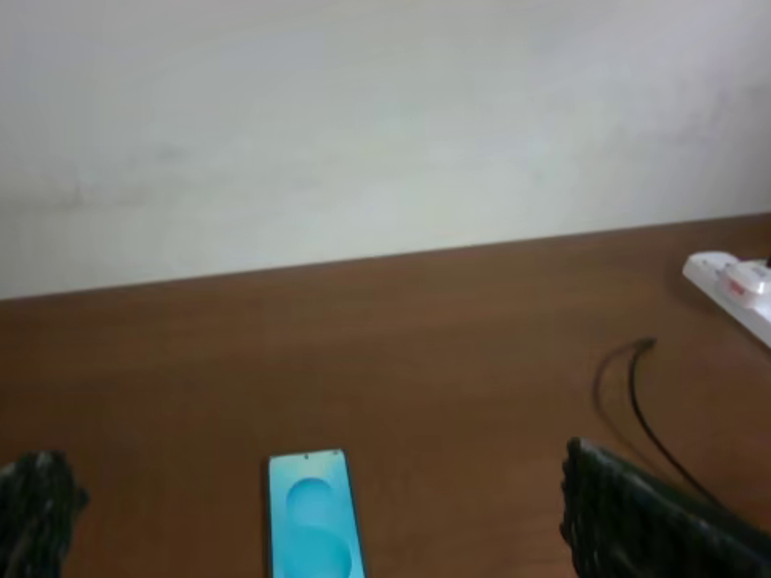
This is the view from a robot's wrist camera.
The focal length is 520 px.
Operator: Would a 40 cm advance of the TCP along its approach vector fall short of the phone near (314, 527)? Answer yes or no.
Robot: No
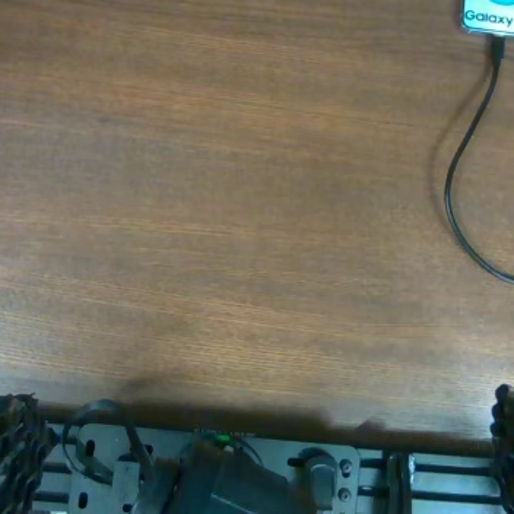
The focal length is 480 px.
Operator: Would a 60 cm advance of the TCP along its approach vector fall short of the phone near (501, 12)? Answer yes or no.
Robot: No
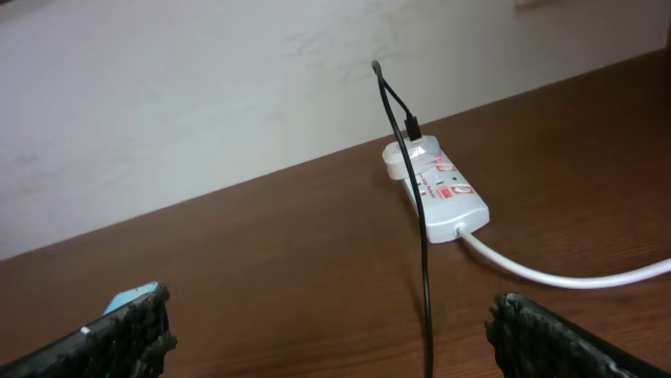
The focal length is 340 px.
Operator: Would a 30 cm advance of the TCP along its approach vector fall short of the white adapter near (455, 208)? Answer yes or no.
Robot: No
